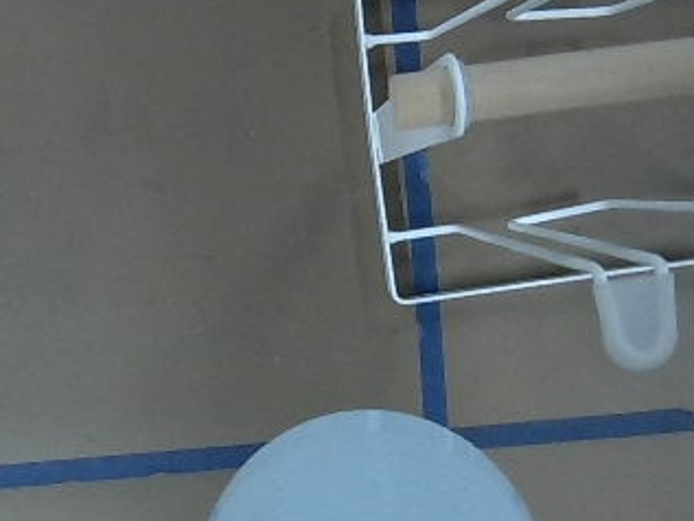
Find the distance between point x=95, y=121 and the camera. 0.403 meters
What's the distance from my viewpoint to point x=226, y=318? 0.410 meters
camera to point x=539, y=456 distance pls 0.422 meters
